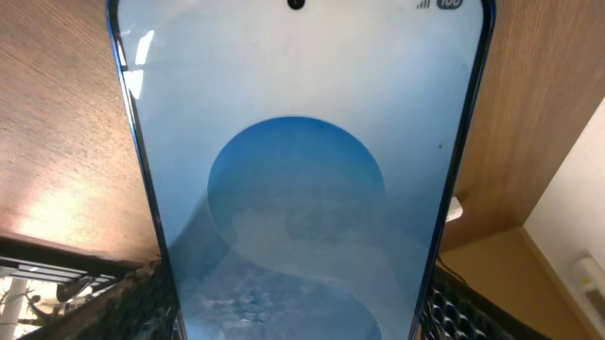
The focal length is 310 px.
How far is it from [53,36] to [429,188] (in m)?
0.247

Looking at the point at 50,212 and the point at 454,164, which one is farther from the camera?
the point at 50,212

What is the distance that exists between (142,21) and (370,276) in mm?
82

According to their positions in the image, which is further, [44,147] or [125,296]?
[44,147]

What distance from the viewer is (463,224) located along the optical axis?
72.1 cm

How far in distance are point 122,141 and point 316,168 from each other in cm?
27.1

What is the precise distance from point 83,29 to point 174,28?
190 millimetres

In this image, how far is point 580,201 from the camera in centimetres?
56.1

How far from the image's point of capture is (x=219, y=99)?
67mm

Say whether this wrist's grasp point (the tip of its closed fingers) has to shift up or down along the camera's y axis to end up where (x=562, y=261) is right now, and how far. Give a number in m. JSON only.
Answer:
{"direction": "down", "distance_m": 0.182}

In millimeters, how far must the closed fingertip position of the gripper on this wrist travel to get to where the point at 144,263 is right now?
503

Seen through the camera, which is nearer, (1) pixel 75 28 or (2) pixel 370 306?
(2) pixel 370 306

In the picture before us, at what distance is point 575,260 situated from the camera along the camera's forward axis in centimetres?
66.2

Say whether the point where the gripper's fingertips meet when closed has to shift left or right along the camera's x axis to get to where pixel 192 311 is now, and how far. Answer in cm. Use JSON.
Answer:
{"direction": "left", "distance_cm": 3.1}

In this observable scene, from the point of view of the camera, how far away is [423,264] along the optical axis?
8.4cm

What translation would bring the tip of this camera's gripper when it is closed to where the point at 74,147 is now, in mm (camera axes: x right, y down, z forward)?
(-207, -54, 181)

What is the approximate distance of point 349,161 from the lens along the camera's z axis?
7.2 centimetres

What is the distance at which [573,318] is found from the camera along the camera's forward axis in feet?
2.321

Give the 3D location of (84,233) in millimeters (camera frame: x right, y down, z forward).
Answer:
(-285, 82, 396)

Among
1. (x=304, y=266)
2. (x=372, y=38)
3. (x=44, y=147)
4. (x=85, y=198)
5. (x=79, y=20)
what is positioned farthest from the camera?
(x=85, y=198)

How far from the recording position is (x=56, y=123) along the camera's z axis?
0.825 feet

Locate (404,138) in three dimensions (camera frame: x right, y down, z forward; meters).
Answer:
(0.023, -0.007, 0.069)

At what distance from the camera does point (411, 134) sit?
2.70 inches

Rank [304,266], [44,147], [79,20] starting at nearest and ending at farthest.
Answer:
[304,266]
[79,20]
[44,147]

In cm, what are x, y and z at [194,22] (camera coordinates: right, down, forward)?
(-2.2, -3.0, 6.1)

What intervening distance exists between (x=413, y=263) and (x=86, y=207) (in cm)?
38.8
